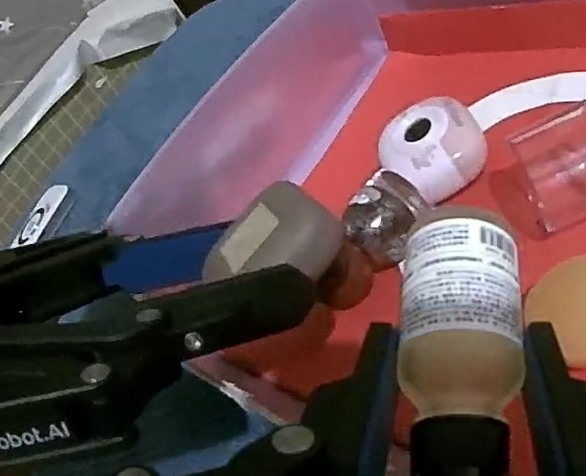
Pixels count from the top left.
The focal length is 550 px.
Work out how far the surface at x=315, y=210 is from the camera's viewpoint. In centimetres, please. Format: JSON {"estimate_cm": 16.6}
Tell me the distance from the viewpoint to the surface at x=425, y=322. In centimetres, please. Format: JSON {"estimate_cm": 10.9}
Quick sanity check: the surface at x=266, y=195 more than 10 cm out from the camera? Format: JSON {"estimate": true}
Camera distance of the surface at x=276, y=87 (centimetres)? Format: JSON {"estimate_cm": 27.9}
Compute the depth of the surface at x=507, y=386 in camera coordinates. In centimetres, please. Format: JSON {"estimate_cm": 10.1}
